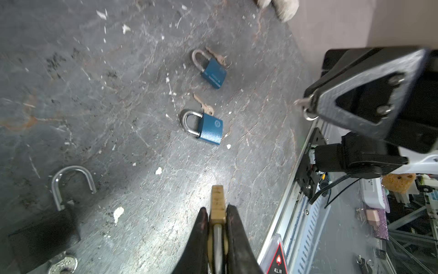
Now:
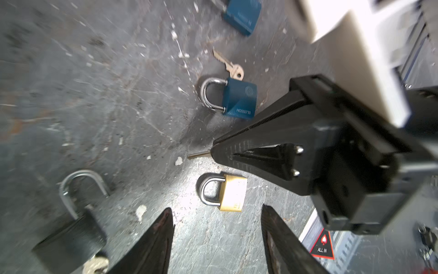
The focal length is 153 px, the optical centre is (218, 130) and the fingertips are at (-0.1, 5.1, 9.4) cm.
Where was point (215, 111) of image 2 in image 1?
[191, 135]
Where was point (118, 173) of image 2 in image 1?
[106, 174]
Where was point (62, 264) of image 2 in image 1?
[31, 255]
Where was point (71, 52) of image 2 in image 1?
[91, 78]
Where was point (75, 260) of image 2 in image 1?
[44, 253]
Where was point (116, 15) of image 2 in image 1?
[130, 61]
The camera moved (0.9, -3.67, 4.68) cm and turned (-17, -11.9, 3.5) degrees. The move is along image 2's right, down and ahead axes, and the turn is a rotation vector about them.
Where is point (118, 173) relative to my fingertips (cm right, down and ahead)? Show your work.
In image 1: (106, 174)
Lens distortion: small
With the camera's turn undone = (106, 174) rotated by (17, 11.9, -3.5) degrees = (153, 130)
Shift in y = 130 - 173 = -43 px
Pixels from centre = 130 - 130 = 0 px
Depth = (focal length * move down - pixels from centre * move ahead) / shift = (153 * (-3.67) - 0 * 4.68) / (-43) = (-561.51 - 0) / (-43) = -561.51 / (-43) = 13.1 cm
Right of the camera ≈ -8.6 cm
Down from the camera ≈ 3.5 cm
From the fingertips = (right, down, depth) - fingertips = (-8.6, 3.5, 13.1) - (-0.1, 5.1, 9.4) = (-8.5, -1.6, 3.7) cm
Between the fingers? no
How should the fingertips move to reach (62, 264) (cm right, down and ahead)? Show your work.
In image 1: (31, 255)
Lens distortion: small
With the camera's turn undone = (31, 255) rotated by (17, 11.9, -3.5) degrees = (119, 186)
Shift in y = 186 - 264 = -78 px
Pixels from centre = 186 - 130 = 56 px
Depth = (focal length * move down - pixels from centre * move ahead) / shift = (153 * (-3.67) - 56 * 4.68) / (-78) = (-561.51 - 262.08) / (-78) = -823.59 / (-78) = 10.6 cm
Right of the camera ≈ -10.8 cm
Down from the camera ≈ 8.7 cm
From the fingertips = (right, down, depth) - fingertips = (-10.8, 8.7, 10.6) - (-0.1, 5.1, 9.4) = (-10.7, 3.6, 1.2) cm
Between the fingers? no
